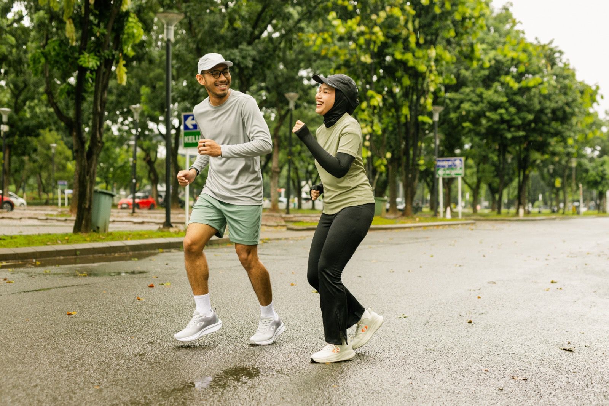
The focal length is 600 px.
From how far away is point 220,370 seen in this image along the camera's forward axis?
11.9ft

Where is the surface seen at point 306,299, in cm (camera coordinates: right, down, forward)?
(2, 102, 629)

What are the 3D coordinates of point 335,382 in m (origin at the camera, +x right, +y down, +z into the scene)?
(0.18, 1.03, 3.44)

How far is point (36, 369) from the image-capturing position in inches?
142

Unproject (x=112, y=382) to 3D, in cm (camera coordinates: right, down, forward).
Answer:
(-108, 101, 337)

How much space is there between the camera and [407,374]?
363cm

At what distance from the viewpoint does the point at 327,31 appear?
2519 centimetres

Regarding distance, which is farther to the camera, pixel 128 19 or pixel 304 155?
pixel 304 155

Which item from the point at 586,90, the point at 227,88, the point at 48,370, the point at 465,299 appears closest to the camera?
the point at 48,370

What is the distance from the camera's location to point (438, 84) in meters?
25.2

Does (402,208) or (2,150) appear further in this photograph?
(402,208)

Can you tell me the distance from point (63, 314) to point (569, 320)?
451cm

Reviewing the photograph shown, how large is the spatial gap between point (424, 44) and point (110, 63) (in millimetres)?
14880

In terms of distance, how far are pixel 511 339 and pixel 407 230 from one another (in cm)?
1589

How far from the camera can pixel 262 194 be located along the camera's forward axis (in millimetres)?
4340

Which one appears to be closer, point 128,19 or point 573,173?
point 128,19

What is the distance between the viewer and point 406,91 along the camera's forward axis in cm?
2667

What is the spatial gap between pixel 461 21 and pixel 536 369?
866 inches

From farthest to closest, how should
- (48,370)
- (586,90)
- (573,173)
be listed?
(573,173), (586,90), (48,370)

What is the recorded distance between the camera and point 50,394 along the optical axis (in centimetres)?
315

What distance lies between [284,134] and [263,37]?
1579 centimetres

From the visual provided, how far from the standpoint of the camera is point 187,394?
3166 millimetres

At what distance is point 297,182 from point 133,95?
2547cm
